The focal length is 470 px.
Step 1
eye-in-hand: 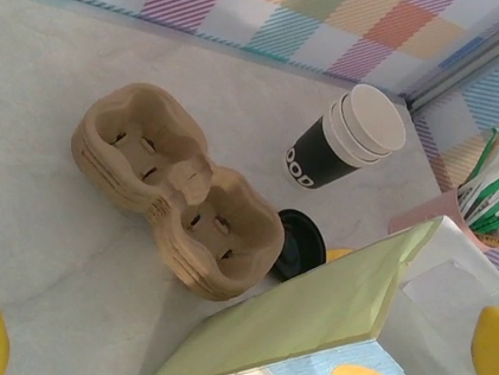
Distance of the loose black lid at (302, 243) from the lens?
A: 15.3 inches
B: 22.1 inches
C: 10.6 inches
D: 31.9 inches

B: 22.1 inches

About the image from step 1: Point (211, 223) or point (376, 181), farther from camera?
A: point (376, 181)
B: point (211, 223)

A: point (376, 181)

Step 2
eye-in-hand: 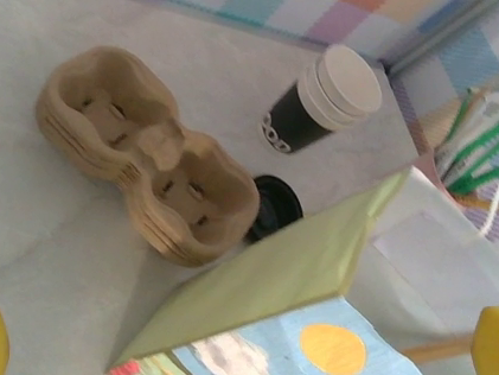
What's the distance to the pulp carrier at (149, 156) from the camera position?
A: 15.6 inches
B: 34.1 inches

A: 15.6 inches

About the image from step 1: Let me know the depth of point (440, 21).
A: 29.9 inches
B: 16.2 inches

A: 29.9 inches

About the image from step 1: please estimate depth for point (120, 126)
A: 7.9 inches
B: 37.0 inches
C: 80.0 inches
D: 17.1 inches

D: 17.1 inches

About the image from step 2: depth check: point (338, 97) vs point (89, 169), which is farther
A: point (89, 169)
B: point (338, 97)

B: point (338, 97)

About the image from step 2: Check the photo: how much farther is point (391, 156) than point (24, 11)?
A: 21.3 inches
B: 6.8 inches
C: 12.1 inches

C: 12.1 inches

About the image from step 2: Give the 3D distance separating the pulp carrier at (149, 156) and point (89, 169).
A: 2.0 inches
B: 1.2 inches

A: 2.0 inches

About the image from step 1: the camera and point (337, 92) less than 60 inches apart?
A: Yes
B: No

A: Yes

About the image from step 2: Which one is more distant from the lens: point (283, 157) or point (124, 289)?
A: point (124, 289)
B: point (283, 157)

B: point (283, 157)

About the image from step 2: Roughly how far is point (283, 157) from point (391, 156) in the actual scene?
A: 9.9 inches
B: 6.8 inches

A: 9.9 inches

